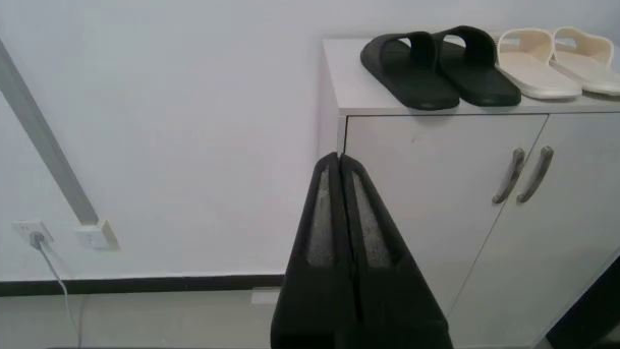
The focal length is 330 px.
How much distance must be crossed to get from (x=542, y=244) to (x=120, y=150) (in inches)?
27.10

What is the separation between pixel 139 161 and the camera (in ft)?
1.978

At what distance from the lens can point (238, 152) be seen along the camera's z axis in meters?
0.603

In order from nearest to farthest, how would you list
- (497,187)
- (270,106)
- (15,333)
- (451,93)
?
1. (451,93)
2. (497,187)
3. (270,106)
4. (15,333)

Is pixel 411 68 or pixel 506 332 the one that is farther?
pixel 506 332

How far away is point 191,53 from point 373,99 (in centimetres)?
31.7

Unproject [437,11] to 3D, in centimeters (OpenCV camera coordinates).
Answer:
(18.6, -24.0, 48.8)

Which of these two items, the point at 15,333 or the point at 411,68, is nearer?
the point at 411,68

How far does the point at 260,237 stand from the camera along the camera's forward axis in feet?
2.436

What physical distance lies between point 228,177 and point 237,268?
11.08 inches

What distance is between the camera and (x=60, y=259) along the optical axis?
2.465 ft

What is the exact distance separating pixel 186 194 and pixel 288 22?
0.379 m

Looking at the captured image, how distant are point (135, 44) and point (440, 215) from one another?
0.488 metres

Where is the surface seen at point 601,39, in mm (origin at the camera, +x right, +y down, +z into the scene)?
(329, -153, 374)

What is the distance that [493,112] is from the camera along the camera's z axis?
322 millimetres

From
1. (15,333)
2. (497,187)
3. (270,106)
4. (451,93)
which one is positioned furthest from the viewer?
(15,333)

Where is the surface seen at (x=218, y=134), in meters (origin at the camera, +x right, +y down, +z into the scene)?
(-0.163, -0.070, 0.581)

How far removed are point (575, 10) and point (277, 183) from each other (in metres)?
0.560

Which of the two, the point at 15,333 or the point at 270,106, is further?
the point at 15,333

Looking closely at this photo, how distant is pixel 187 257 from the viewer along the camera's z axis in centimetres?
77.2

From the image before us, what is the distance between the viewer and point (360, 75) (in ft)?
1.216

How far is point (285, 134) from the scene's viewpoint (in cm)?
58.6

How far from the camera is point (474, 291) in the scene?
51.6 cm
